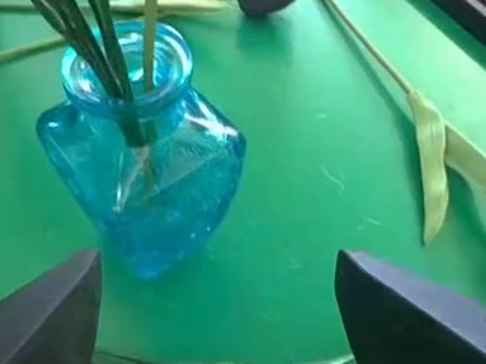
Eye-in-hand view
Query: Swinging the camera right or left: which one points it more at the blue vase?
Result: left
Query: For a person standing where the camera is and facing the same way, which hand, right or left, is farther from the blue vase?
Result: right
